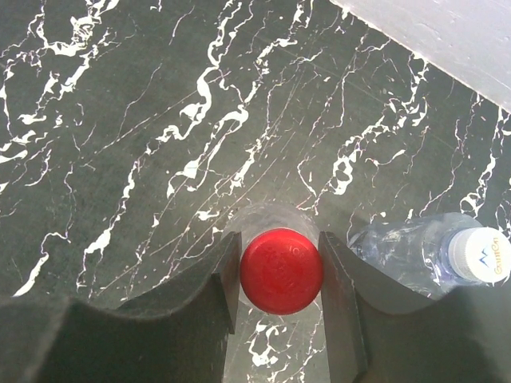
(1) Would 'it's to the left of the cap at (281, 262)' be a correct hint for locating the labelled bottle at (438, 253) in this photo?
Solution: no
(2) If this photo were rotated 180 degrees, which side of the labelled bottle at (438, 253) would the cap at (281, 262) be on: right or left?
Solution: right
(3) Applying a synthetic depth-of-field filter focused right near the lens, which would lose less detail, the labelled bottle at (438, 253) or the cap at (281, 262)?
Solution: the cap
